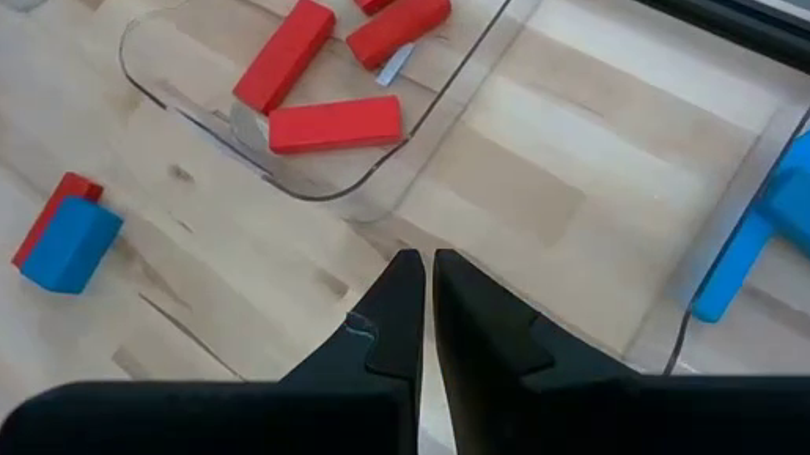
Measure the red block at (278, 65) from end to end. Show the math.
True span ≈ 8.9 cm
Edge pixels: (249, 106), (321, 7)
Span in the image = √((321 − 249)² + (106 − 7)²) = 122 px
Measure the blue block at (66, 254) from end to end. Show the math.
True span ≈ 6.3 cm
Edge pixels: (45, 289), (98, 205)
Span in the image = √((98 − 45)² + (289 − 205)²) = 99 px
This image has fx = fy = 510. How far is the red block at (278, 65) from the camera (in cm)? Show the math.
Distance from the camera = focal length × true span / span in the image = 510 × 8.9 / 122 = 37.2 cm
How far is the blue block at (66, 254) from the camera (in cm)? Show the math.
Distance from the camera = focal length × true span / span in the image = 510 × 6.3 / 99 = 32.5 cm
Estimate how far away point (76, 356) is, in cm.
34.8
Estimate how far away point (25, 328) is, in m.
0.360
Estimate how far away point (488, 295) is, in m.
0.083
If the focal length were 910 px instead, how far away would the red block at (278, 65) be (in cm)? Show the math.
Distance from the camera = focal length × true span / span in the image = 910 × 8.9 / 122 = 66.4 cm
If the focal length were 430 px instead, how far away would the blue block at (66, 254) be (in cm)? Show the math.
Distance from the camera = focal length × true span / span in the image = 430 × 6.3 / 99 = 27.4 cm
